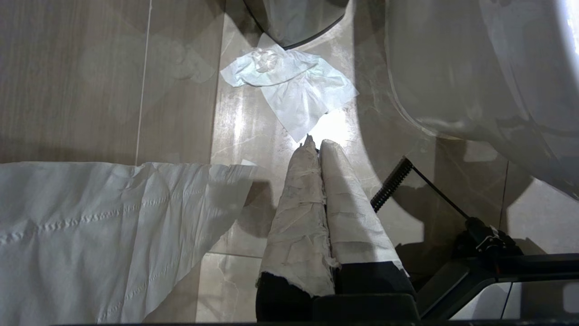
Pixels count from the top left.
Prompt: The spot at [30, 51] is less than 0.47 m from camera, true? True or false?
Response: true

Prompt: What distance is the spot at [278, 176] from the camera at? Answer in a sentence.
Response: Along the camera's viewing axis, the spot at [278, 176] is 59.7 cm out.

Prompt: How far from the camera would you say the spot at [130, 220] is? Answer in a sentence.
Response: The estimated depth of the spot at [130, 220] from the camera is 15.2 cm.

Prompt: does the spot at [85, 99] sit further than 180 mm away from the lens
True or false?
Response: true

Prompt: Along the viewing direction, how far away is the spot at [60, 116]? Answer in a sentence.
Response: The z-distance from the camera to the spot at [60, 116] is 22.6 cm.

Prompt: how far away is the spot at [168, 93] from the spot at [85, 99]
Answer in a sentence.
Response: Taking depth into account, the spot at [85, 99] and the spot at [168, 93] are 14.7 cm apart.

